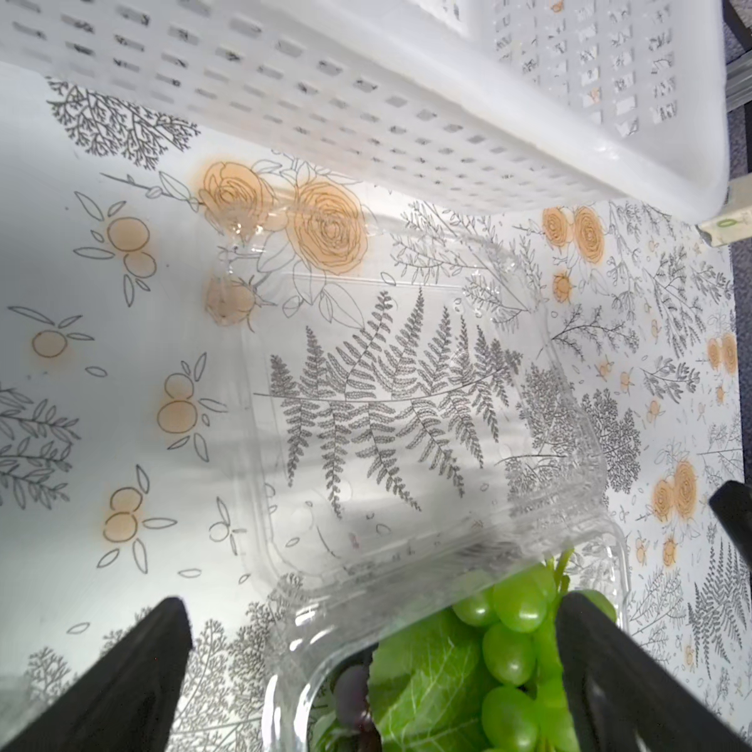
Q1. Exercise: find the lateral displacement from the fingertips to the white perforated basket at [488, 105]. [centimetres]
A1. Approximately 2.7 centimetres right.

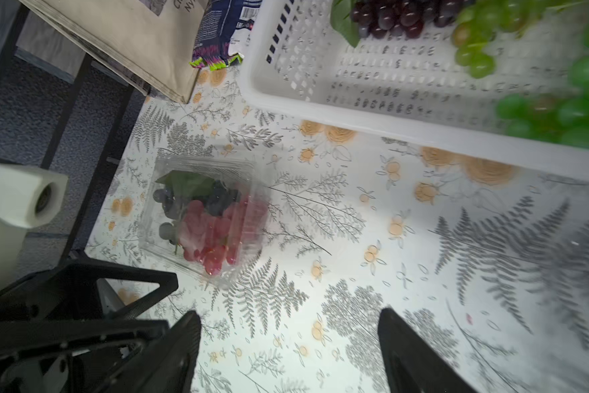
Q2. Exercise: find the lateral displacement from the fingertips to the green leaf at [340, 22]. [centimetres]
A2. Approximately 6.2 centimetres right.

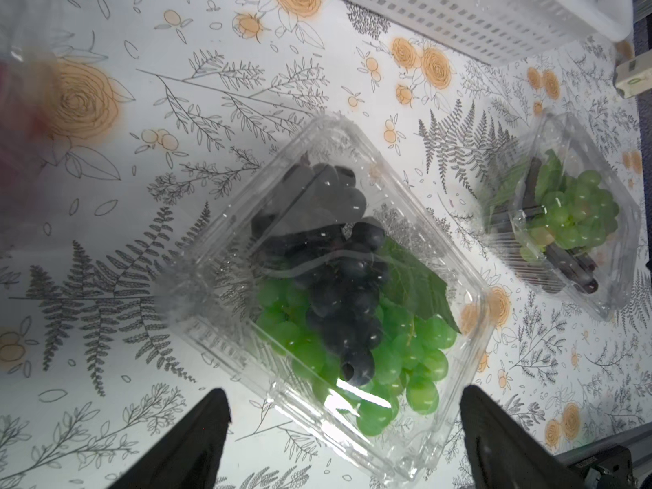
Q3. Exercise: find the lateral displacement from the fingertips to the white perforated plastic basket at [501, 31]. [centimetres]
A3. Approximately 14.6 centimetres right.

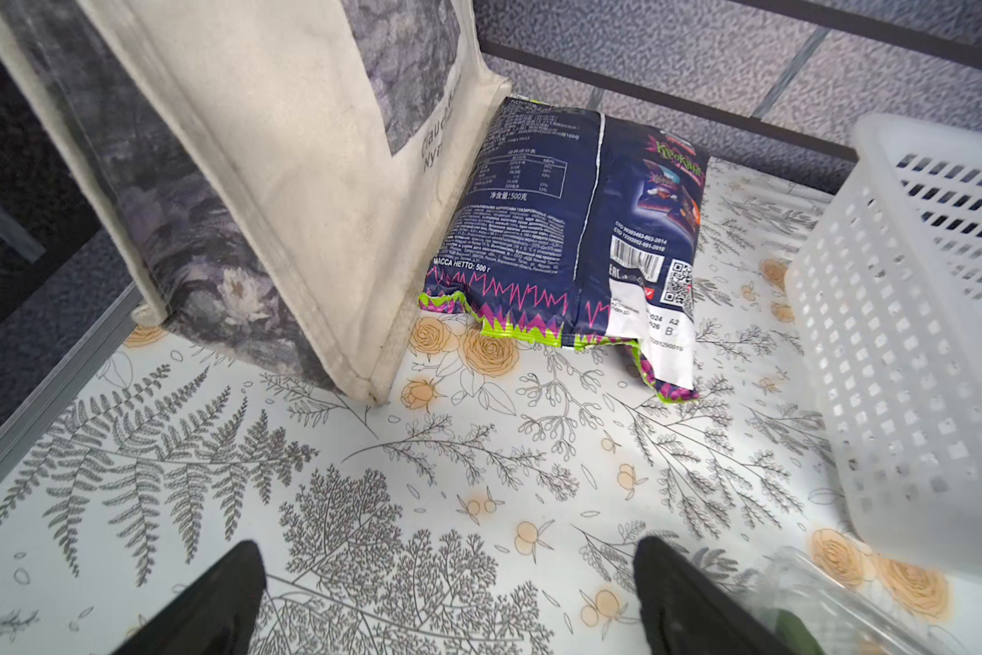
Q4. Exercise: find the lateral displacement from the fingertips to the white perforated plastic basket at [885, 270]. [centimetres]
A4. Approximately 24.4 centimetres right.

